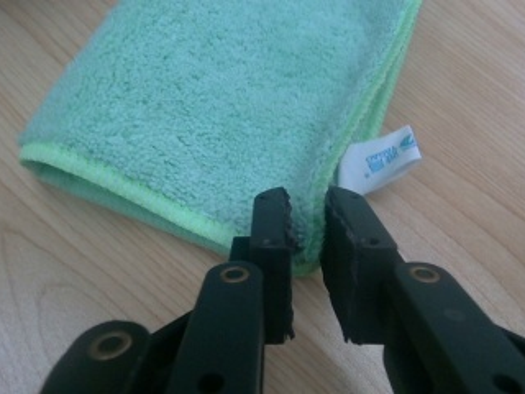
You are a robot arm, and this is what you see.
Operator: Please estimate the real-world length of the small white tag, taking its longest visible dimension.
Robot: In real life, the small white tag is about 1.0 in long.
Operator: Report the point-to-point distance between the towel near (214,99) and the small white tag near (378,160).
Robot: The direct distance between the towel near (214,99) and the small white tag near (378,160) works out to 2.7 in.
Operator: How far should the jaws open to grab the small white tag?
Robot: The real width of the small white tag is roughly 0.6 in.
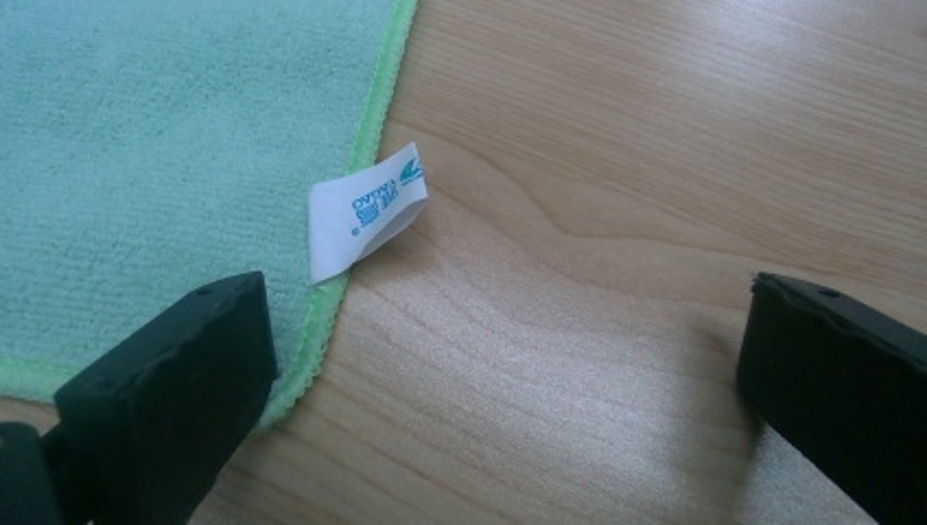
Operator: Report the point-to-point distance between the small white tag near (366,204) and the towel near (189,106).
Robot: The direct distance between the small white tag near (366,204) and the towel near (189,106) works out to 2.6 in.
